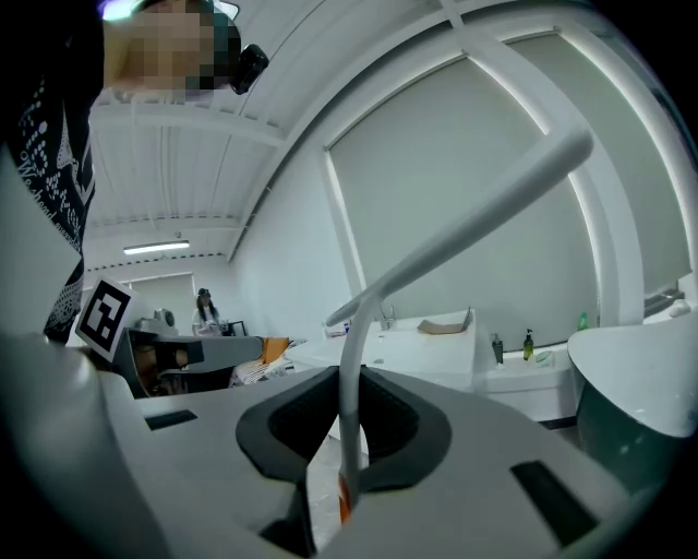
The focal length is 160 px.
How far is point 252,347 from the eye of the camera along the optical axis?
147 millimetres

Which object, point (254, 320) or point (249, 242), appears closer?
point (249, 242)

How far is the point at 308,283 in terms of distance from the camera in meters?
1.476

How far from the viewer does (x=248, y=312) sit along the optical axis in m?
3.220

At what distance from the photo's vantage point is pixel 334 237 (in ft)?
3.849

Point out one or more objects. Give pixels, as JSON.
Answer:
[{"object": "squeegee", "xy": [457, 234]}]

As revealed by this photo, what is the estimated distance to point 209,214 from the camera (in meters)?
1.968

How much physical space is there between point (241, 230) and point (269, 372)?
2444 mm

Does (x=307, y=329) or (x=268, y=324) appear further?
(x=268, y=324)

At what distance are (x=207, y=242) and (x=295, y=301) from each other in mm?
2907

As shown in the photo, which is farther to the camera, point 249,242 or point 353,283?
point 249,242

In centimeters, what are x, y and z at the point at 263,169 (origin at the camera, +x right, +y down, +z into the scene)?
(-99.6, -126.4, 154.5)

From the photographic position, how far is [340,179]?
123.0 cm

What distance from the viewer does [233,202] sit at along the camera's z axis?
1949 mm

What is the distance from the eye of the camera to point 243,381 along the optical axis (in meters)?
1.566

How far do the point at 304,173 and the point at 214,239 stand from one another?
2864mm

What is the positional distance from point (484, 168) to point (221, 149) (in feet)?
6.756

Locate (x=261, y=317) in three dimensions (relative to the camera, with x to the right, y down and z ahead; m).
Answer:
(-1.553, 0.639, 2.623)
